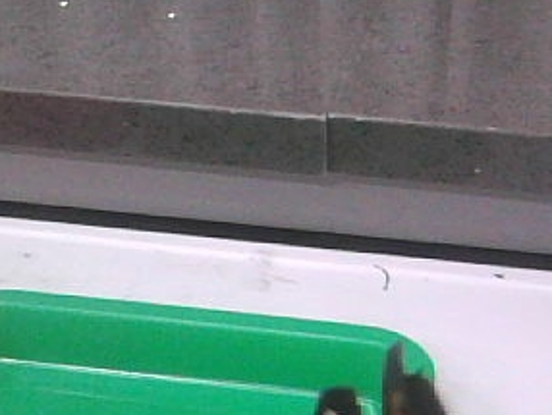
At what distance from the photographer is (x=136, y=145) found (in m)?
0.588

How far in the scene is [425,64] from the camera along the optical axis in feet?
2.021

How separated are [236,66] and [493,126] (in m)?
0.174

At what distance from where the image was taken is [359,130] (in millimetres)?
550

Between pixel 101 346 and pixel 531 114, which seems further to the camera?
pixel 531 114

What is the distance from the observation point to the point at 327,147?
55.9 cm

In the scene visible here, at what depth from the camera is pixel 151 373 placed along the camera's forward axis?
497 millimetres

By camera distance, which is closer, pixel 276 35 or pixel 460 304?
pixel 460 304

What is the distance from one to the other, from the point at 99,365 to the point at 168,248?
12.2 cm

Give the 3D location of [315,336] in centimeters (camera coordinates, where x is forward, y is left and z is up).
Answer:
(47.5, -2.0, -6.5)

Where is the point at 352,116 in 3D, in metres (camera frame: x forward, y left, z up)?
(0.550, -0.044, 0.053)

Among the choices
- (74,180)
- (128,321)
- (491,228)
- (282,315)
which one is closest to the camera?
(128,321)

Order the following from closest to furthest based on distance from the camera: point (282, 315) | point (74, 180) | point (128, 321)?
point (128, 321) < point (282, 315) < point (74, 180)

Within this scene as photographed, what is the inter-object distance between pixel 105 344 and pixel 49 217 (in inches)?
6.95

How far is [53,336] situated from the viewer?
504 millimetres

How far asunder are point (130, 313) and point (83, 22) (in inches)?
10.63

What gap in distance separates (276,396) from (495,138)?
19.0 cm

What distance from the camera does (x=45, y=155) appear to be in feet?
2.045

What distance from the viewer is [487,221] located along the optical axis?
1.893 feet

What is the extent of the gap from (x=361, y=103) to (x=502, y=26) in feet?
0.569

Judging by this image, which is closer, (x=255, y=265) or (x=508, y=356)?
(x=508, y=356)

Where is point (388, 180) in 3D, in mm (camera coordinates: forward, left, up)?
(566, -68, 16)

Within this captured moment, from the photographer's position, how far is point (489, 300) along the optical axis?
54.9 centimetres
